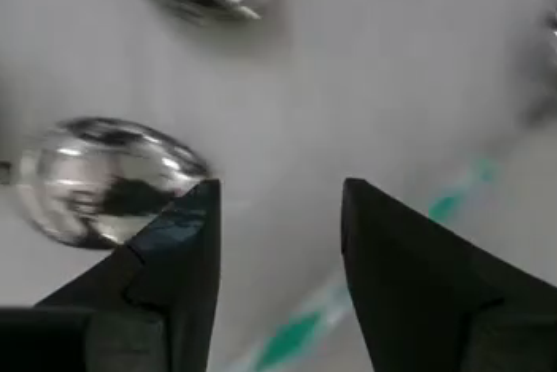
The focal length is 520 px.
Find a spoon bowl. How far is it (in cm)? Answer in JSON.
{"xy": [107, 174], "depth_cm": 15.3}
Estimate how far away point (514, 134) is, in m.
0.144
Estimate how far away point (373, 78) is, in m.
0.152
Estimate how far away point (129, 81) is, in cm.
16.1
